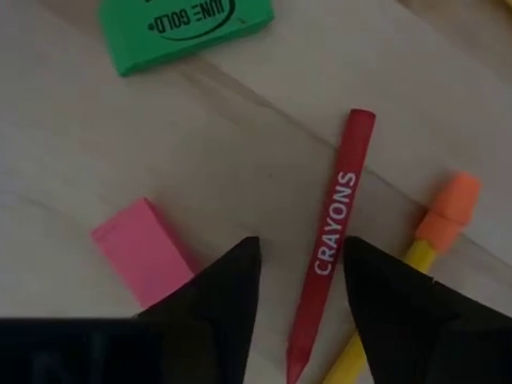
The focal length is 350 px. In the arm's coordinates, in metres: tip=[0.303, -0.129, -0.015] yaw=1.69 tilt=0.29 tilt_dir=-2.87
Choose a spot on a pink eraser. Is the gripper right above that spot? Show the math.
Pink eraser: at (142, 251)
Spot straight below the gripper: (308, 255)
Gap right in the picture ~ -0.049 m
Gap up in the picture ~ 0.004 m
Picture right, in the arm's axes = (cos(yaw), sin(yaw)) = (cos(1.69), sin(1.69)) = (-0.119, 0.993)
Picture up, in the arm's axes = (-sin(yaw), cos(yaw)) = (-0.993, -0.119)
Move = gap right * picture right + gap up * picture up = -0.049 * (-0.119, 0.993) + 0.004 * (-0.993, -0.119) = (0.002, -0.049) m
Goal = tip + move = (0.303, -0.129) + (0.002, -0.049) = (0.305, -0.178) m
Distance to move = sqrt(0.002**2 + (-0.049)**2) = 0.049 m
Lined up (within 0.02 m)? 0.049 >= 0.02, so no
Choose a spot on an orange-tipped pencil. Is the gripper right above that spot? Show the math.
Orange-tipped pencil: at (426, 240)
Spot straight below the gripper: (308, 255)
Gap right in the picture ~ 0.035 m
Gap up in the picture ~ 0.006 m
Picture right, in the arm's axes = (cos(yaw), sin(yaw)) = (cos(1.69), sin(1.69)) = (-0.119, 0.993)
Picture up, in the arm's axes = (-sin(yaw), cos(yaw)) = (-0.993, -0.119)
Move = gap right * picture right + gap up * picture up = 0.035 * (-0.119, 0.993) + 0.006 * (-0.993, -0.119) = (-0.010, 0.034) m
Goal = tip + move = (0.303, -0.129) + (-0.010, 0.034) = (0.293, -0.095) m
Distance to move = sqrt((-0.010)**2 + 0.034**2) = 0.035 m
Lined up (within 0.02 m)? 0.035 >= 0.02, so no
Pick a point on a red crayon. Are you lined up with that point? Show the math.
Red crayon: at (333, 240)
Spot straight below the gripper: (308, 255)
Gap right in the picture ~ 0.008 m
Gap up in the picture ~ 0.006 m
Picture right, in the arm's axes = (cos(yaw), sin(yaw)) = (cos(1.69), sin(1.69)) = (-0.119, 0.993)
Picture up, in the arm's axes = (-sin(yaw), cos(yaw)) = (-0.993, -0.119)
Move = gap right * picture right + gap up * picture up = 0.008 * (-0.119, 0.993) + 0.006 * (-0.993, -0.119) = (-0.007, 0.007) m
Goal = tip + move = (0.303, -0.129) + (-0.007, 0.007) = (0.296, -0.122) m
Distance to move = sqrt((-0.007)**2 + 0.007**2) = 0.010 m
Lined up (within 0.02 m)? 0.010 < 0.02, so yes
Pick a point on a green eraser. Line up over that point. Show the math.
Green eraser: at (186, 26)
Spot straight below the gripper: (308, 255)
Gap right in the picture ~ -0.034 m
Gap up in the picture ~ 0.068 m
Picture right, in the arm's axes = (cos(yaw), sin(yaw)) = (cos(1.69), sin(1.69)) = (-0.119, 0.993)
Picture up, in the arm's axes = (-sin(yaw), cos(yaw)) = (-0.993, -0.119)
Move = gap right * picture right + gap up * picture up = -0.034 * (-0.119, 0.993) + 0.068 * (-0.993, -0.119) = (-0.063, -0.042) m
Goal = tip + move = (0.303, -0.129) + (-0.063, -0.042) = (0.240, -0.171) m
Distance to move = sqrt((-0.063)**2 + (-0.042)**2) = 0.076 m
Lined up before the move (within 0.02 m)? 0.076 >= 0.02, so no
